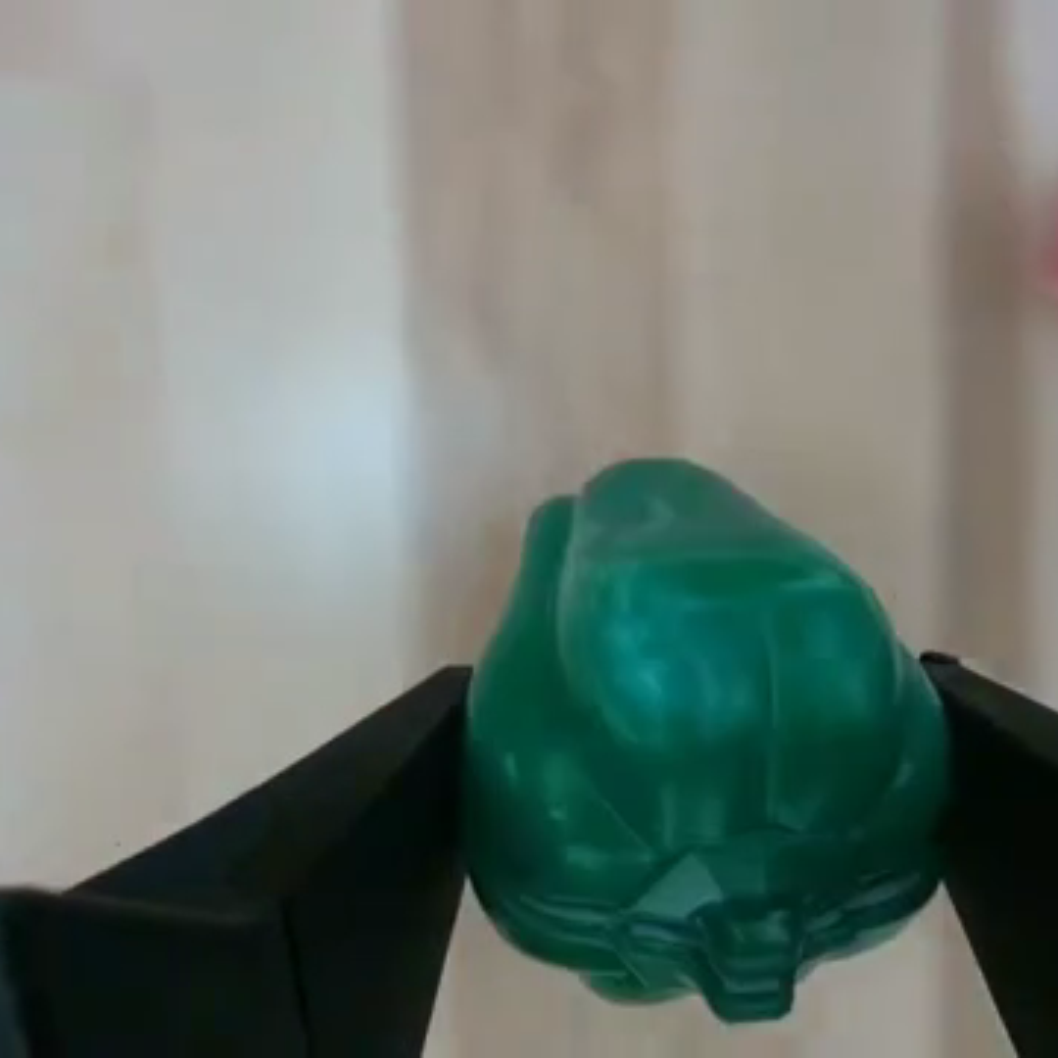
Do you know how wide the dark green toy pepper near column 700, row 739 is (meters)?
I'd estimate 0.044 meters.
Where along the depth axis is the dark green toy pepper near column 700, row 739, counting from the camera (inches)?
Its depth is about 3.0 inches.
